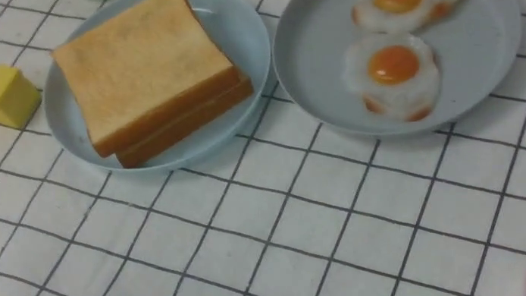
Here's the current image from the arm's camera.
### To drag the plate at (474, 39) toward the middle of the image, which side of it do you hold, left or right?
left

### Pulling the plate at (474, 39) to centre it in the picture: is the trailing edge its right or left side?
right

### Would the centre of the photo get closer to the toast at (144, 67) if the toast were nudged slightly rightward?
yes

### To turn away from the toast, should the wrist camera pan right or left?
right

